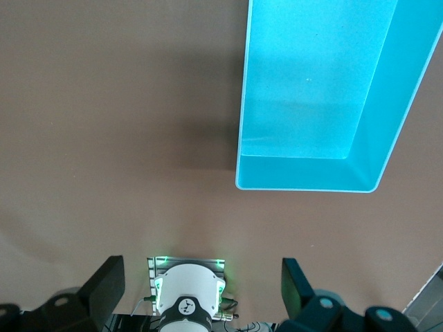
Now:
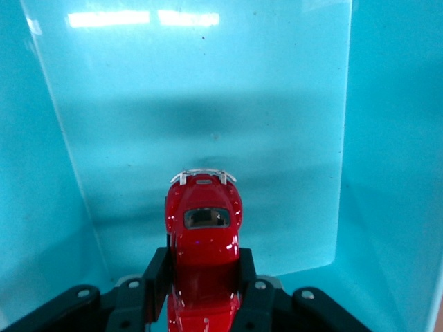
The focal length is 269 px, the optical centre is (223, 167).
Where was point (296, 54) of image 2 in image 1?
[356, 46]
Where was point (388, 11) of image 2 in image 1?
[401, 36]
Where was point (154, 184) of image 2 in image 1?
[275, 96]
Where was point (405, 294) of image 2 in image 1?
[376, 160]
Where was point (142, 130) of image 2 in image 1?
[278, 70]
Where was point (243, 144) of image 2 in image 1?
[320, 85]
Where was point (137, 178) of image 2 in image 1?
[269, 92]
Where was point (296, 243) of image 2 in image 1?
[331, 141]
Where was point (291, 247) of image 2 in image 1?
[328, 143]
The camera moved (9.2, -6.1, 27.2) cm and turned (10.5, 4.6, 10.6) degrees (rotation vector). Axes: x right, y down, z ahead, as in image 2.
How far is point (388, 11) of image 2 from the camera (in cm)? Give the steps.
Match in image 1: (401, 36)
Lens distortion: small
Corrected for the turn = (401, 36) rotated by (-10.5, -4.6, -10.6) degrees = (341, 72)
Shift in y = 72 − 11 = 61 px
Pixels from centre = 72 − 167 = -95 px
Depth = (focal length × move down − pixels from centre × move ahead) ÷ shift = (269 × (-6.1) − (-95) × 27.2) ÷ 61 = (-1640.9 − (-2584)) ÷ 61 = 943.1 ÷ 61 = 15.5 cm
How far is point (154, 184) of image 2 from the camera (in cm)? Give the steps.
Match in image 1: (275, 96)
Lens distortion: small
Corrected for the turn = (275, 96) rotated by (-10.5, -4.6, -10.6) degrees = (243, 141)
Shift in x = 243 − 154 = 89 px
Pixels from centre = 243 − 223 = 20 px
Depth = (focal length × move right − pixels from centre × move ahead) ÷ shift = (269 × 9.2 − 20 × 27.2) ÷ 89 = (2474.8 − 544) ÷ 89 = 1930.8 ÷ 89 = 21.7 cm
